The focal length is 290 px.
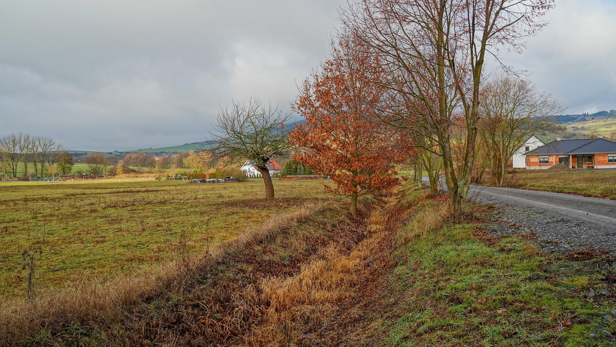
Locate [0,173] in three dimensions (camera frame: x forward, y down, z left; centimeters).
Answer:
(7062, 12, 7498)

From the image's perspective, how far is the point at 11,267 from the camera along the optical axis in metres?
7.51

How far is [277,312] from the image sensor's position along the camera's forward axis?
19.2 ft

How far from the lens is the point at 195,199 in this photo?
2344 cm

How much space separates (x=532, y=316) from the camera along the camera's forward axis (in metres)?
3.49

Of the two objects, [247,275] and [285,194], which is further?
[285,194]

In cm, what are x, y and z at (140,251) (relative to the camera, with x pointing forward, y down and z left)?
(895, 240, 517)

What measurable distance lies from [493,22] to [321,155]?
26.2ft

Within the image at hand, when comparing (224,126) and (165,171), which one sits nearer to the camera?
(224,126)

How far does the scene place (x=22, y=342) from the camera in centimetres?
409

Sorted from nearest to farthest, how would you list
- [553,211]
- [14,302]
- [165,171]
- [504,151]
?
[14,302] → [553,211] → [504,151] → [165,171]

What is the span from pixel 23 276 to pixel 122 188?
37.4m

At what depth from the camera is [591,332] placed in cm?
300

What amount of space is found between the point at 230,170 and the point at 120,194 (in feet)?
109

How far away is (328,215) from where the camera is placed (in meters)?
13.9

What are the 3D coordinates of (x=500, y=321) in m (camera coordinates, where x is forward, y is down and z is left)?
(3.61, 1.84, -2.40)

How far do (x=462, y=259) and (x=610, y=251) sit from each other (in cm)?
217

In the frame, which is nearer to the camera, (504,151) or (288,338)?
(288,338)

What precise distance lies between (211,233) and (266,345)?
6.93 meters

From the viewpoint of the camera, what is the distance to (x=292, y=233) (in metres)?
10.5

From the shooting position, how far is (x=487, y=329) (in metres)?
3.54

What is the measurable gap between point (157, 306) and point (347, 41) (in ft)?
39.1

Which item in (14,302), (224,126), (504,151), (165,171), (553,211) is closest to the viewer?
(14,302)
